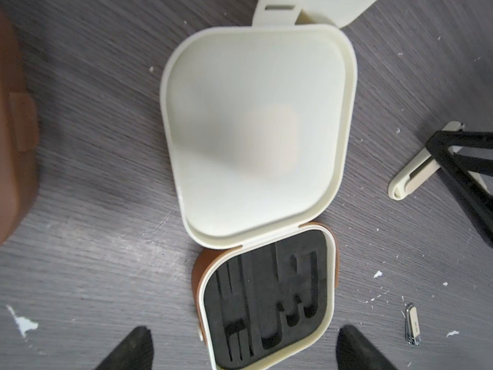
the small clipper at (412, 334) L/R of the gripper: right
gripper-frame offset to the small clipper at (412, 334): right: 20.7 cm, down: 18.4 cm, forward: 13.8 cm
